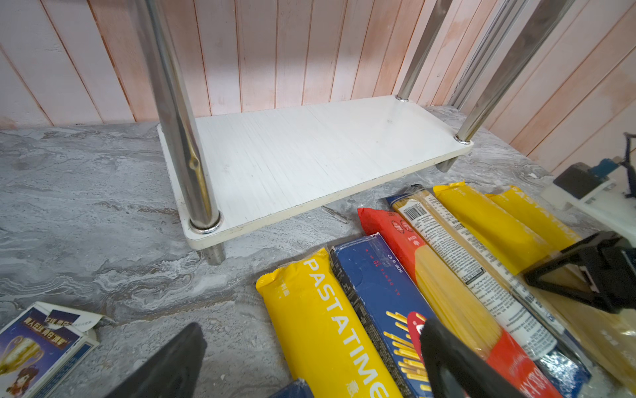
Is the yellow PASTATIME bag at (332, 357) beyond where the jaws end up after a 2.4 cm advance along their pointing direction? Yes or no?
Yes.

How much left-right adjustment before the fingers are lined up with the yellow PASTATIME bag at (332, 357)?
1.9 cm to the right.

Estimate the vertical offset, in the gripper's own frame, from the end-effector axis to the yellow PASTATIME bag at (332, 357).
10.7 cm down.

